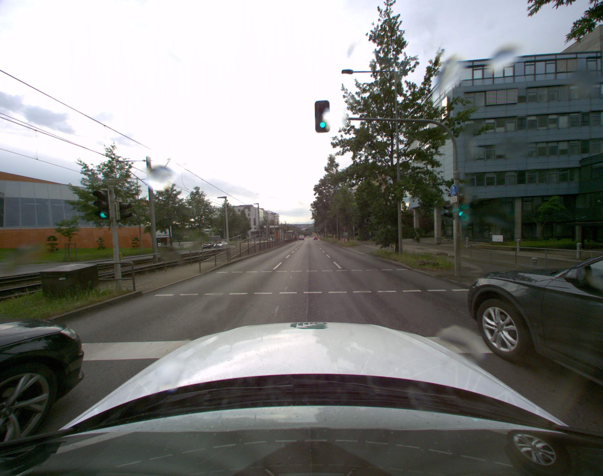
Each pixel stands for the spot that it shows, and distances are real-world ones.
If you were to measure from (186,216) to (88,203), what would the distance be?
64.3 feet

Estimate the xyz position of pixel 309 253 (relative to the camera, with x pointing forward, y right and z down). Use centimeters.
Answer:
(2171, 42, 158)

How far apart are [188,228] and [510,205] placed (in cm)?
5951

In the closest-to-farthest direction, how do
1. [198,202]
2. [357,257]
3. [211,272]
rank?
[211,272]
[357,257]
[198,202]

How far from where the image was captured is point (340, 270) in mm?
10392

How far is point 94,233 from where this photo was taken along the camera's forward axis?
3992 cm

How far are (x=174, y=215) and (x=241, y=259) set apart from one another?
3199 centimetres

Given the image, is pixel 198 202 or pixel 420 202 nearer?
pixel 420 202

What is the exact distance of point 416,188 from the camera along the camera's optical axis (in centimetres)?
1360

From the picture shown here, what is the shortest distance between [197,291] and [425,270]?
8.78 meters

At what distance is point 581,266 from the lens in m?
2.06

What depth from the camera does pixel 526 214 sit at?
29384mm

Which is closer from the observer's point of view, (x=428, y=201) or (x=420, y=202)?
(x=428, y=201)

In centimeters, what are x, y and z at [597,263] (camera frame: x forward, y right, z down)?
(200, 259, 23)

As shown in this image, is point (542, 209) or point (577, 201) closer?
point (542, 209)

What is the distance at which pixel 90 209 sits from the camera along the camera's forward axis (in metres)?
26.6

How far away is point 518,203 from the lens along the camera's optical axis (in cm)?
2924

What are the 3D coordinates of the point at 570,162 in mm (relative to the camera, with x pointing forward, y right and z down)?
(28378, 33276, -9168)

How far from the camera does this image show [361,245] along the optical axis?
116 feet

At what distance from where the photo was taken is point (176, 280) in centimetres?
848

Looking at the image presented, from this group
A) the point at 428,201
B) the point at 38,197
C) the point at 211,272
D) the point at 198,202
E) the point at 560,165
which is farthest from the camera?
the point at 198,202

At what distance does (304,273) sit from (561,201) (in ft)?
128

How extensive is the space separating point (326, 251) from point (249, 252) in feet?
27.1
